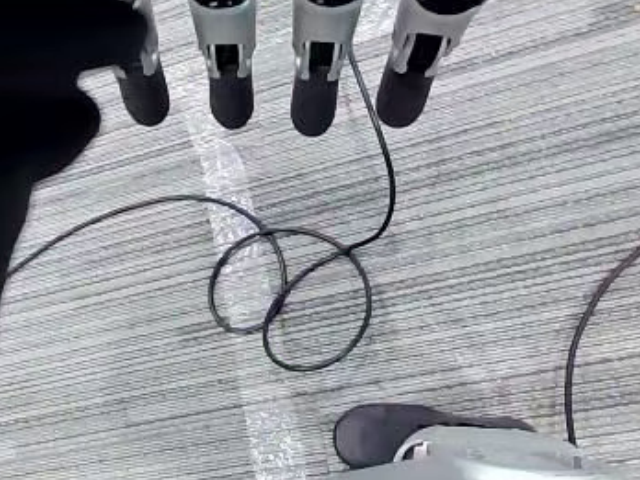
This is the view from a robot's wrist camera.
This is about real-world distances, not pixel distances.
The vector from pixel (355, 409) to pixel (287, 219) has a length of 218 mm.
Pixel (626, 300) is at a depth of 596 mm.
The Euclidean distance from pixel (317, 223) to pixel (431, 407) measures 224 mm.
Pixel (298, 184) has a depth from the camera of 667 mm.
